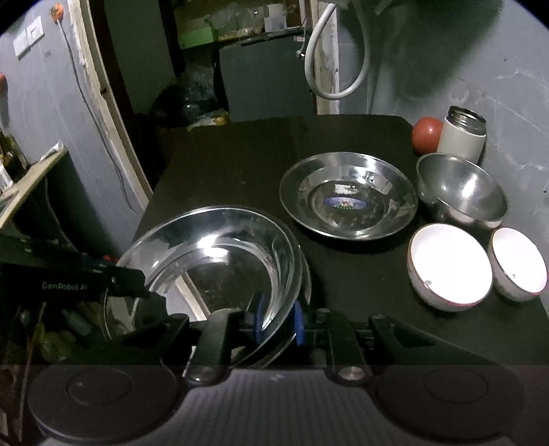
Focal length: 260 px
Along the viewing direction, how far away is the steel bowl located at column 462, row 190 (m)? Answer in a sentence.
The camera sees the steel bowl located at column 462, row 190 at a depth of 0.251 m.

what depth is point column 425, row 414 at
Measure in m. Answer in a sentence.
From the look of it, point column 425, row 414 is 0.035 m from the camera.

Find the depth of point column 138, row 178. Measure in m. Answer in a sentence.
Seen from the camera, point column 138, row 178 lies at a depth of 0.840 m.

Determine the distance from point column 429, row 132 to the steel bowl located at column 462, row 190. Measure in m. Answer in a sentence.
Point column 429, row 132 and the steel bowl located at column 462, row 190 are 0.117 m apart.

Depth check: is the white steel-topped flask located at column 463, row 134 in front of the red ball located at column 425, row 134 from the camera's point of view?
Yes

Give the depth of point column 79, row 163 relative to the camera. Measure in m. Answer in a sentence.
From the viewpoint of this photo, point column 79, row 163 is 0.720 m away.

